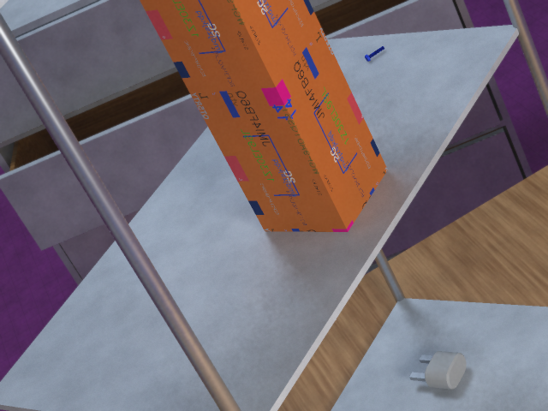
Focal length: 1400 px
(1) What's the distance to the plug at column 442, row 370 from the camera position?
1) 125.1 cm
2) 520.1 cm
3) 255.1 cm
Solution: 1
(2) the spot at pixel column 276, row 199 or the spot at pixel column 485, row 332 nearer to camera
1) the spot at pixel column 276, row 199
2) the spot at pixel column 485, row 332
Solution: 1
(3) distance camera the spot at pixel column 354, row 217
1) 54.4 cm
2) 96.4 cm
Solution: 2
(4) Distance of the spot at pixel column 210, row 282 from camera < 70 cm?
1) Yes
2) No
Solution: 2
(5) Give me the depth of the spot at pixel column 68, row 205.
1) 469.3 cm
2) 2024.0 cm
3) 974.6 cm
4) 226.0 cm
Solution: 4
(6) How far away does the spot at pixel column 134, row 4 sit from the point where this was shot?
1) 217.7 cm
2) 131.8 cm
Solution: 1
